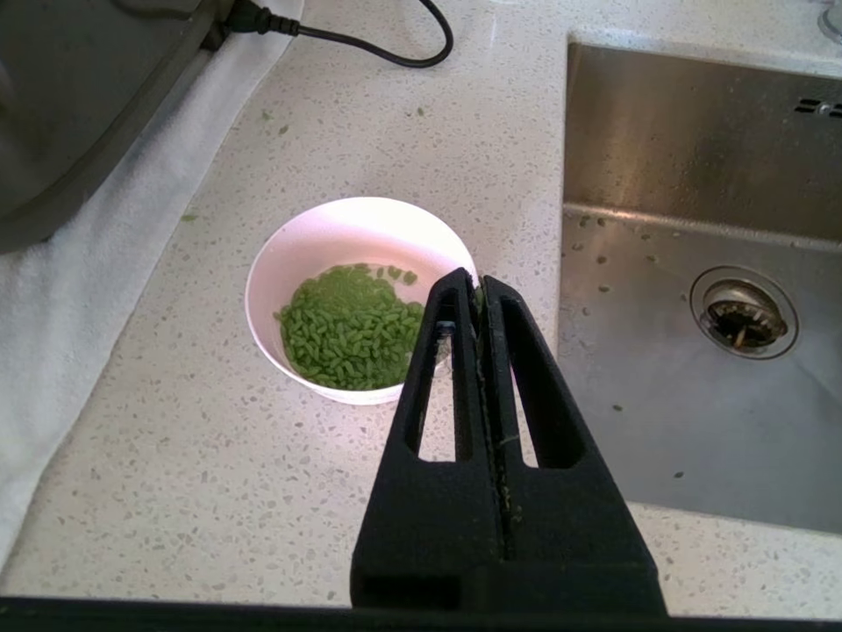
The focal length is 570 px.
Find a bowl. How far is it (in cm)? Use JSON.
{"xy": [374, 231], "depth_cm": 31.2}
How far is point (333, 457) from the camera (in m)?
0.286
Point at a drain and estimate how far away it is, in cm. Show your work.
Position in the image: (745, 314)
Edges: (693, 287), (795, 338)
Apparent span = sqrt((795 - 693)**2 + (338 - 287)**2) = 114 px
Real span ~ 10.5 cm
Distance = focal length * real span / apparent span = 570 * 10.5 / 114 = 52.5 cm
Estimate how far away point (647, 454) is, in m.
0.481
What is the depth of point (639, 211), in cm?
60.4
